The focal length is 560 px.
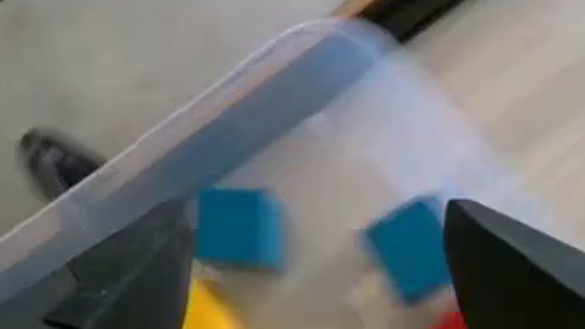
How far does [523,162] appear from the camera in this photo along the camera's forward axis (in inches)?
9.32

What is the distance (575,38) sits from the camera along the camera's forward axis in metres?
0.25

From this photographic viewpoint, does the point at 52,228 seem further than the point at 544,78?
No

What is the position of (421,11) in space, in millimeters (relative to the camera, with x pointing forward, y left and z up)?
(255, -58, 70)

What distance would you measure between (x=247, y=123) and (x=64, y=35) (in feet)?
4.45

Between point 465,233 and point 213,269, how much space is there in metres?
0.14

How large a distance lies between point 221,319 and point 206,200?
46mm

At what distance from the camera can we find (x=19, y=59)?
1.41m

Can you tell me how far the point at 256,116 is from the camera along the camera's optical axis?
216 millimetres

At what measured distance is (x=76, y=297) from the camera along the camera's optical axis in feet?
0.22

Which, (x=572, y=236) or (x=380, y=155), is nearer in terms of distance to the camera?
(x=572, y=236)

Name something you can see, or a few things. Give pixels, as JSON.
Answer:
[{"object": "clear tray", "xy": [214, 135]}]

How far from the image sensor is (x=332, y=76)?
222 mm

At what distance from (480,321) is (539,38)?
0.629ft

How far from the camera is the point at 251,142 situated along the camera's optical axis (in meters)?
0.24

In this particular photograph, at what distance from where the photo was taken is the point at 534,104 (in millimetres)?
243

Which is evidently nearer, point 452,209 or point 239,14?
point 452,209

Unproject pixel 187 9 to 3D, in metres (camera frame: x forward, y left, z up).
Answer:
(1.343, 0.261, 0.383)
